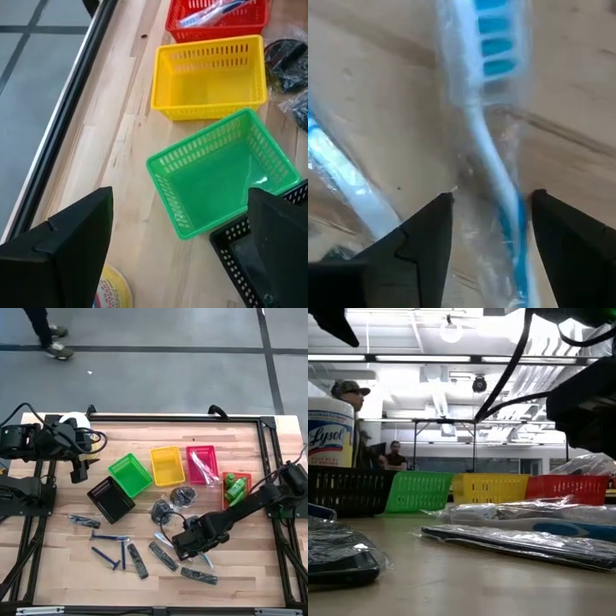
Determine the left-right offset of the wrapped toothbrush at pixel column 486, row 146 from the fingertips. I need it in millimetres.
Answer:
left by 5
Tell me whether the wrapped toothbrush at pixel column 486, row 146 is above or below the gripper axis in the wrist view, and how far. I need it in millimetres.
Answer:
up by 25
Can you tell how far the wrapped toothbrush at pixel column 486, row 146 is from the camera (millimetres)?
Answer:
94
